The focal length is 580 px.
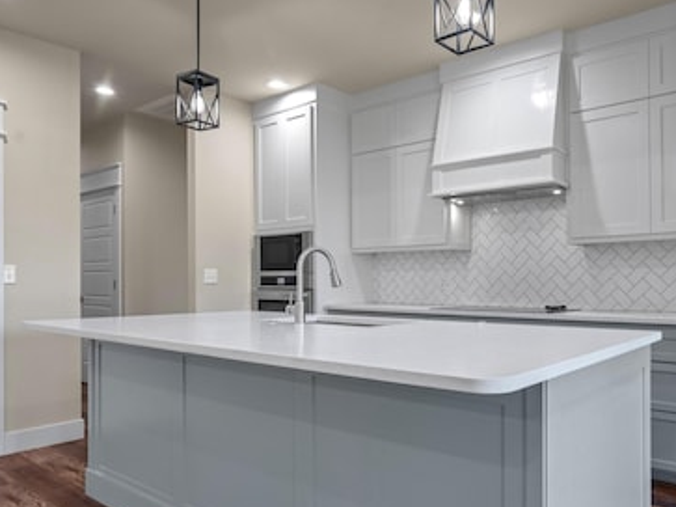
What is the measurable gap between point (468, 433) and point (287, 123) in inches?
155

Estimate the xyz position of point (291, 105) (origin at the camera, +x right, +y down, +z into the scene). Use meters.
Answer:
(-0.36, -1.23, 4.98)

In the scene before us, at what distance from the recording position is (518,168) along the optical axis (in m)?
3.69

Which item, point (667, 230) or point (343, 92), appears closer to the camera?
point (667, 230)

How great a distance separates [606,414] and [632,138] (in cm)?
223

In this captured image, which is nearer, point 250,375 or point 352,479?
point 352,479

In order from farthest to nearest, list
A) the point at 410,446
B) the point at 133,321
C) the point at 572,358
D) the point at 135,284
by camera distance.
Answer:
the point at 135,284 → the point at 133,321 → the point at 410,446 → the point at 572,358

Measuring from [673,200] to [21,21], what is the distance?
160 inches

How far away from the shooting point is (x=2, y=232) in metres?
3.94

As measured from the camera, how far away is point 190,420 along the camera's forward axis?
2.39 meters

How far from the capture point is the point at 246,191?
5288 millimetres

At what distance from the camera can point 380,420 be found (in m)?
1.68

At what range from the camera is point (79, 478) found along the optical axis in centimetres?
338

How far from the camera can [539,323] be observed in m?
3.34

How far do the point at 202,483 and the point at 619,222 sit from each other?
2.69 metres

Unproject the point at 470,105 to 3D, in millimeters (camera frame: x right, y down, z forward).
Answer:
(946, -1045, 4055)

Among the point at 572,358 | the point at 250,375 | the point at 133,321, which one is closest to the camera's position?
the point at 572,358

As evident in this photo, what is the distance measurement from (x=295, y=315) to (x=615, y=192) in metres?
2.10

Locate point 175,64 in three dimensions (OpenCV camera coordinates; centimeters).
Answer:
(-116, -138, 451)

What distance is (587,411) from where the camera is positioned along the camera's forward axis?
155cm

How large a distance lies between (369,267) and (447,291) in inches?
33.1

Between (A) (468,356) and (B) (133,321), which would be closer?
(A) (468,356)

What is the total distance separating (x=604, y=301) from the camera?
364 centimetres
